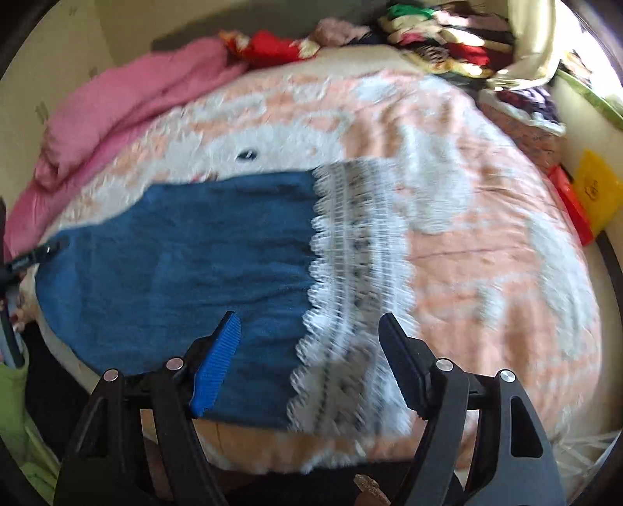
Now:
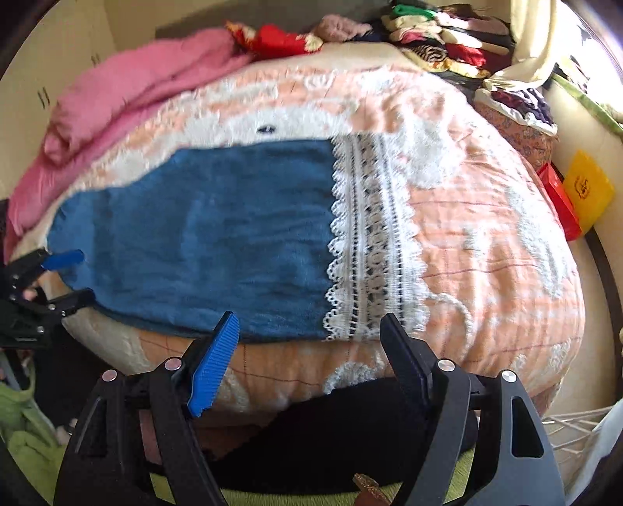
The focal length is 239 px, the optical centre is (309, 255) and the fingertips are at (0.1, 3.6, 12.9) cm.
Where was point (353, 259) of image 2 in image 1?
[330, 340]
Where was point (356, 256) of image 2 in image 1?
[336, 338]
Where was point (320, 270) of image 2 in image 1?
[289, 350]
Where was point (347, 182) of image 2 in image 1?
[331, 232]
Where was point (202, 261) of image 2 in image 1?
[166, 328]
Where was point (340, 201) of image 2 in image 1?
[321, 260]
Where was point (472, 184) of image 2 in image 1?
[488, 221]
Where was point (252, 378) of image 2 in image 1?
[227, 451]
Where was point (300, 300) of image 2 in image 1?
[263, 381]
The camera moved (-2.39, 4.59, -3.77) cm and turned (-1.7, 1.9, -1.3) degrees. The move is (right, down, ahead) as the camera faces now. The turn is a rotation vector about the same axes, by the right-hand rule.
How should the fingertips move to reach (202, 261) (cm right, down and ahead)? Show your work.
In image 1: (166, 328)
Lens distortion: too large to triangulate
Depth ≈ 19.5 cm
Right of the camera ≈ -9.4 cm
Down from the camera ≈ 0.6 cm
Offset = (right, down, depth) - fingertips = (-9.4, 0.6, 19.5) - (0.1, 3.6, 12.9) = (-9.5, -3.0, 6.6) cm
Would the fingertips close on that exact spot? no
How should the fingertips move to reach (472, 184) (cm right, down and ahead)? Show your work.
In image 1: (488, 221)
Lens distortion: too large to triangulate
Depth ≈ 21.5 cm
Right of the camera ≈ 18.3 cm
Down from the camera ≈ -8.0 cm
Offset = (right, down, depth) - fingertips = (18.3, -8.0, 21.5) - (0.1, 3.6, 12.9) = (18.2, -11.6, 8.6) cm
Would the fingertips close on that exact spot? no
